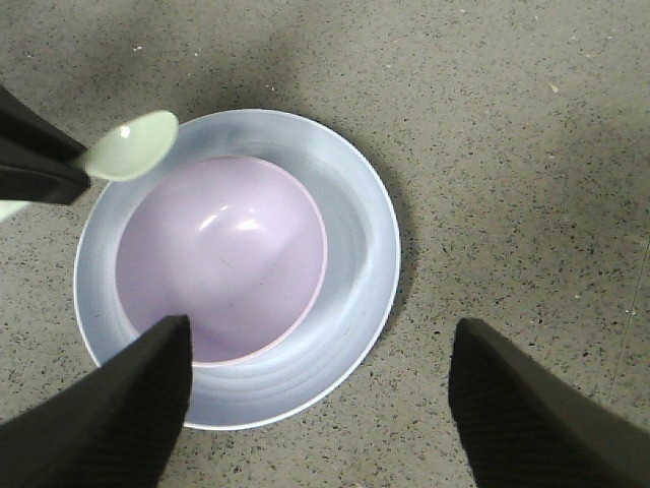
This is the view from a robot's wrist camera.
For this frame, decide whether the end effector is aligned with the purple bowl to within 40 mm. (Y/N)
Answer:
N
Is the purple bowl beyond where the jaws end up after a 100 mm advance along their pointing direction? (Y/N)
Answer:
Y
